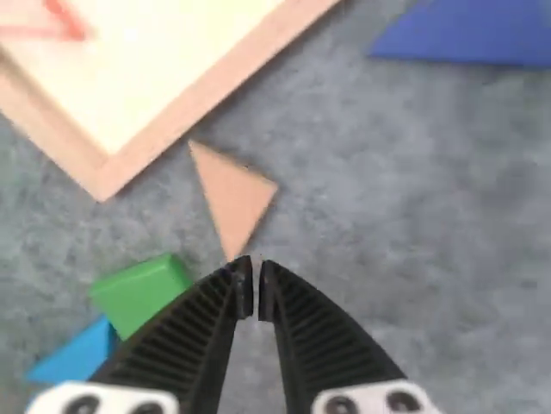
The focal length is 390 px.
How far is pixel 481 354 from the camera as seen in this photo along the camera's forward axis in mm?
191

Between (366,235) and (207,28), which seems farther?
(366,235)

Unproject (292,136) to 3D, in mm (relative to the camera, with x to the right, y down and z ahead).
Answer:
(8, -24, 141)

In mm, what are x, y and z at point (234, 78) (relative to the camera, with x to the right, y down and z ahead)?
(-12, -39, 124)

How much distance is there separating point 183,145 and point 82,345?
3.84 inches

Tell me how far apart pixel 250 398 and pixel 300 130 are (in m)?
0.132

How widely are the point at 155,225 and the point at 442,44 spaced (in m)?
0.119

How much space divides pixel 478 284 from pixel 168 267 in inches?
5.26

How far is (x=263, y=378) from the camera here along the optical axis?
186 millimetres

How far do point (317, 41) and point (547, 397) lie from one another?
22.0cm

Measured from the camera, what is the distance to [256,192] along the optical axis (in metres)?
0.139

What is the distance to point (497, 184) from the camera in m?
0.156

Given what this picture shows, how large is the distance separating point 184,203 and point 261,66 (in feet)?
0.188

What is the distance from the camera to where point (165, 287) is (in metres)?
0.152

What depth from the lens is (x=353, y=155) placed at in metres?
0.145

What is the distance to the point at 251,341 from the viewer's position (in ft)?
0.581

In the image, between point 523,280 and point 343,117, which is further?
point 523,280

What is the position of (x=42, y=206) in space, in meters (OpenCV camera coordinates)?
(-0.084, 0.001, 0.145)

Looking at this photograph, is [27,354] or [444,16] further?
[27,354]

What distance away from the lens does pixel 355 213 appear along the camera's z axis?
0.508ft

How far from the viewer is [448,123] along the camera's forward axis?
144 mm
